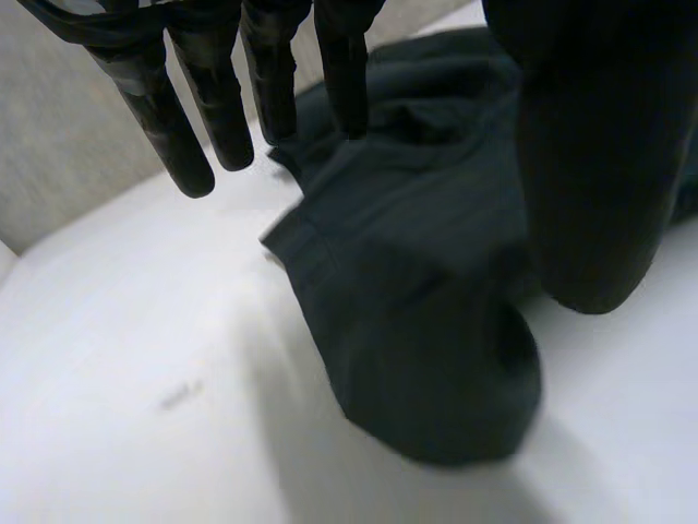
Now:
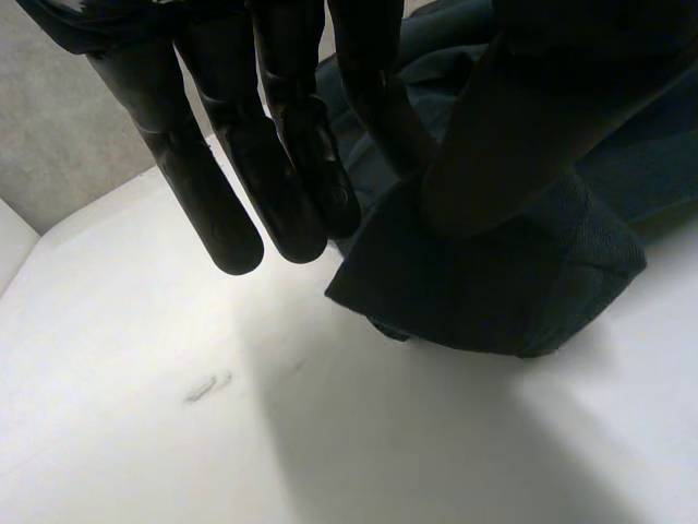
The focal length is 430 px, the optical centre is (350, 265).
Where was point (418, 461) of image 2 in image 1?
[345, 445]
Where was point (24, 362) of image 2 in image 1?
[9, 379]
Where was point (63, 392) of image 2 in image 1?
[49, 404]
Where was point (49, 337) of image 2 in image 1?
[32, 355]
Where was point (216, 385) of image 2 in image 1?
[188, 394]
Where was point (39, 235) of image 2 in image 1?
[17, 256]
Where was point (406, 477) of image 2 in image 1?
[335, 458]
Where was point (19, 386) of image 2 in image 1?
[4, 401]
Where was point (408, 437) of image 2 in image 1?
[340, 428]
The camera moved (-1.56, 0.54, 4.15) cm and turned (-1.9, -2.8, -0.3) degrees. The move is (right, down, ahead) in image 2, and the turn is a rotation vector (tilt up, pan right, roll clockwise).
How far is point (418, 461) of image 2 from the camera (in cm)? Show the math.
Same point in image 1: (345, 445)
Lens distortion: small
Without the rotation = (345, 445) rotated by (1.9, 2.8, 0.3) degrees = (365, 429)
Parallax in x = 365 - 418 = -53 px
Pixels from centre = 365 - 350 = 15 px
Depth = (focal length · move right - pixels from centre · move ahead) / parallax = (430 · (-1.56) - 15 · 4.15) / (-53) = (-670.8 - 62.25) / (-53) = -733.05 / (-53) = 13.8 cm
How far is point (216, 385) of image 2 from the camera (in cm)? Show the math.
Same point in image 1: (188, 394)
Lens distortion: small
Without the rotation = (188, 394) rotated by (1.9, 2.8, 0.3) degrees = (212, 376)
Parallax in y = 376 - 385 = -9 px, too small to triangulate
Estimated depth ≈ 20.9 cm
